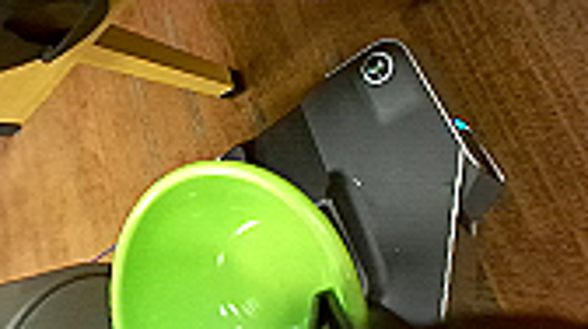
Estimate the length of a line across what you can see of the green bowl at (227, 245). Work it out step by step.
True span ≈ 10.6 cm
Edges: (117, 245), (344, 245)
Apparent span = 344 - 117 = 227 px
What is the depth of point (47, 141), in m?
2.073
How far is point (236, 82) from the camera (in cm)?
111.4
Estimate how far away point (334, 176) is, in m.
0.575
